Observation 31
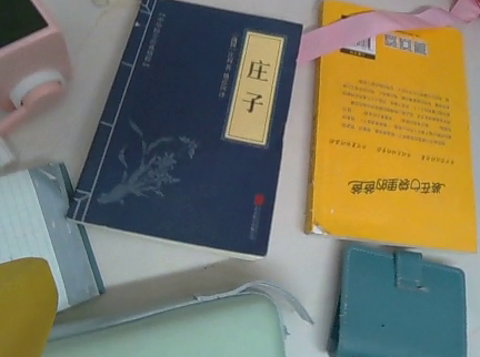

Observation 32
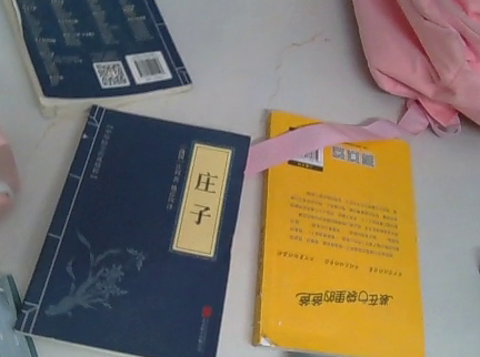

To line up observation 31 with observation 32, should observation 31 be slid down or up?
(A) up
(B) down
(B)
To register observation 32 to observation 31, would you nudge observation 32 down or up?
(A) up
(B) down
(A)
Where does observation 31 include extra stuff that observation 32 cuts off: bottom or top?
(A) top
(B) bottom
(B)
